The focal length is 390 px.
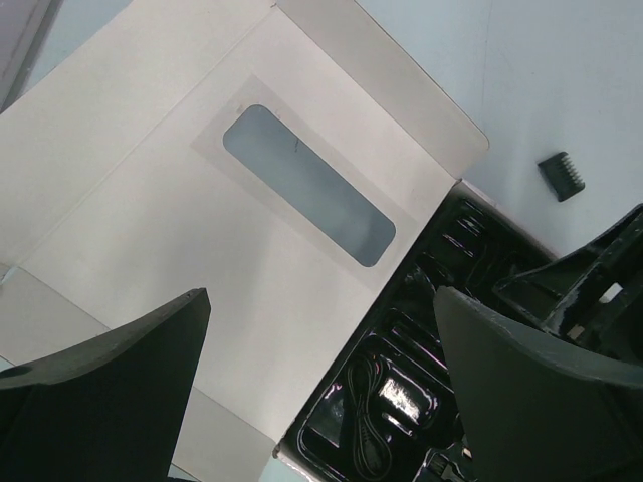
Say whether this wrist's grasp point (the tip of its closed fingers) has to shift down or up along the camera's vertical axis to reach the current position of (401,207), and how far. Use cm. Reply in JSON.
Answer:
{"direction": "up", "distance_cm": 4.7}

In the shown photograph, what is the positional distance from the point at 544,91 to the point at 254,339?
412mm

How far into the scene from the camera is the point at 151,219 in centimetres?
26.3

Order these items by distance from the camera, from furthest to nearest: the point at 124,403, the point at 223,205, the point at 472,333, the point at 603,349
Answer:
the point at 223,205 → the point at 603,349 → the point at 472,333 → the point at 124,403

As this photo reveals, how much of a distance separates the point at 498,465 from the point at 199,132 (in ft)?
0.85

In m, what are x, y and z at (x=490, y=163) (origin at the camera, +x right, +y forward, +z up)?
(0.169, 0.406, 0.083)

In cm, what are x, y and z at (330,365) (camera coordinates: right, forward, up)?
(0.1, 28.9, -9.1)

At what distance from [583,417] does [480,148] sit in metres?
0.27

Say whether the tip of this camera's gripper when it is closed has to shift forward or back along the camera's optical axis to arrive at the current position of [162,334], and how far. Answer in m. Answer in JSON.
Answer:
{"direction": "back", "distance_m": 0.043}

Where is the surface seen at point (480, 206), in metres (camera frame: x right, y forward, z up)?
(0.136, 0.349, 0.033)

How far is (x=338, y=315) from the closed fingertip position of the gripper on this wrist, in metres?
0.15

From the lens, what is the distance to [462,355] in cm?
12.0

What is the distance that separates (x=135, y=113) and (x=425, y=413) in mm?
303

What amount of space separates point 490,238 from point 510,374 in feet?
0.92

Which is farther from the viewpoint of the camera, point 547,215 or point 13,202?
point 547,215

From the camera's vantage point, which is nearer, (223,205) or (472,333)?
(472,333)

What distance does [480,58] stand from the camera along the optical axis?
426mm

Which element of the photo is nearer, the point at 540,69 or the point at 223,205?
the point at 223,205

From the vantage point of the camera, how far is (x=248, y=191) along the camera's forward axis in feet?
0.94

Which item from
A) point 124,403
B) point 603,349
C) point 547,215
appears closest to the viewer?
point 124,403

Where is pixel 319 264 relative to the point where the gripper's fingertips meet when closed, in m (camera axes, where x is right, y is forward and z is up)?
(-0.005, 0.148, 0.001)

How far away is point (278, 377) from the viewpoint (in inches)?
11.03

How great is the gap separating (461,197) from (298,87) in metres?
0.17

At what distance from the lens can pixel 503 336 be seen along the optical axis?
0.305ft

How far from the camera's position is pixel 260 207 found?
0.29 m

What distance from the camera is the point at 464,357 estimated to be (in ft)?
0.39

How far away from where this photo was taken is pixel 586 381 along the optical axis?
0.206 feet
